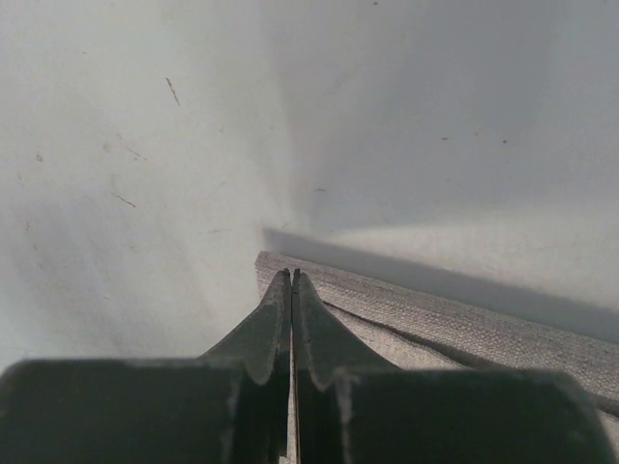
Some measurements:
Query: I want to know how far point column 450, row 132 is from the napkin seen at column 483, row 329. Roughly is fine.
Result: 6 cm.
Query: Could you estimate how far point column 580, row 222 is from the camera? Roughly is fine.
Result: 12 cm.
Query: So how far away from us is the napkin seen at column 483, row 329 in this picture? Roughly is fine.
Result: 14 cm.
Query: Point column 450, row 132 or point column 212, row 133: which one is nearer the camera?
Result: Point column 450, row 132.
